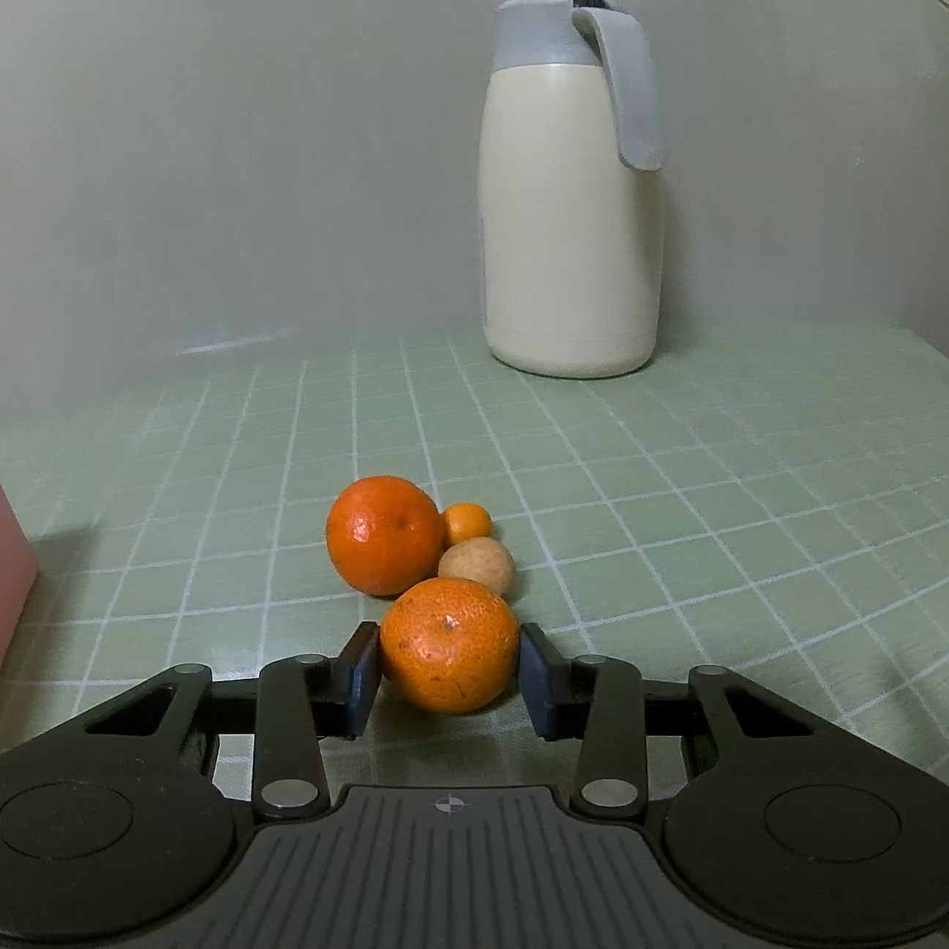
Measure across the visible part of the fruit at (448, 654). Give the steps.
Actual size: about 3.9 cm
Edges: (448, 577), (448, 712)
Size in pixels = 712 - 577 = 135 px
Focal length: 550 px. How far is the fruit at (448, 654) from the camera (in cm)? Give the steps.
Distance = focal length * actual size / size in pixels = 550 * 3.9 / 135 = 15.9 cm
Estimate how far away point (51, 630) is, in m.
0.194
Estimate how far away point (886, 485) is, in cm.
24.2
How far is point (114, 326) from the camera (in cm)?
41.8
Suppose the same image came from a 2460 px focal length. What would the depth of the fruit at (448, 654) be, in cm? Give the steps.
Distance = focal length * actual size / size in pixels = 2460 * 3.9 / 135 = 71.1 cm
